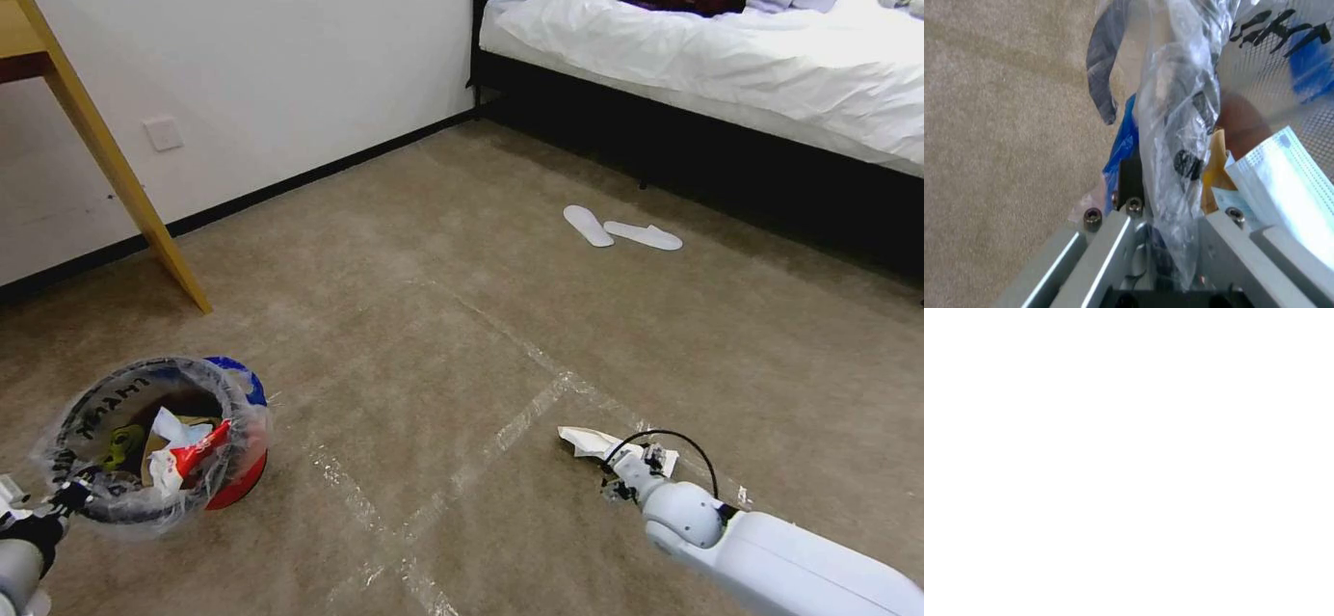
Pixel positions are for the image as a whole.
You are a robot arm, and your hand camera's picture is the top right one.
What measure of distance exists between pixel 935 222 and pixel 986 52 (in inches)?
11.35

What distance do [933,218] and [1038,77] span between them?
28.8cm

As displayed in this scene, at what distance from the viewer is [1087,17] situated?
0.64 m

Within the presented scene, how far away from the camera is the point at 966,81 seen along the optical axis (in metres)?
0.42

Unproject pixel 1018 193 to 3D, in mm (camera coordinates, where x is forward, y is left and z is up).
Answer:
(394, 208, -56)

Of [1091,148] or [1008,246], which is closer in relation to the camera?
[1008,246]

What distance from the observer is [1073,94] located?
0.52 m

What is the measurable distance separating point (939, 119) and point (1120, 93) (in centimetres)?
39.5

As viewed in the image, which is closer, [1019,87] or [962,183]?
[962,183]

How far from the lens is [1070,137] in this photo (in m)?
0.48

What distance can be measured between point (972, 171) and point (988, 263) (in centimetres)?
12.7

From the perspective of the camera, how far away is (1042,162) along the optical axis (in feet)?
1.42

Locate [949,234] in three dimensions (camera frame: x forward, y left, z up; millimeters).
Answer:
(332, 288, -97)

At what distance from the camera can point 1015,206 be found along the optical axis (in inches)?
15.15

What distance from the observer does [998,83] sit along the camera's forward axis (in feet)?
1.48

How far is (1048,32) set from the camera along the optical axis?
556mm

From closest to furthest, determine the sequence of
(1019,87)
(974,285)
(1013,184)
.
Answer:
1. (974,285)
2. (1013,184)
3. (1019,87)
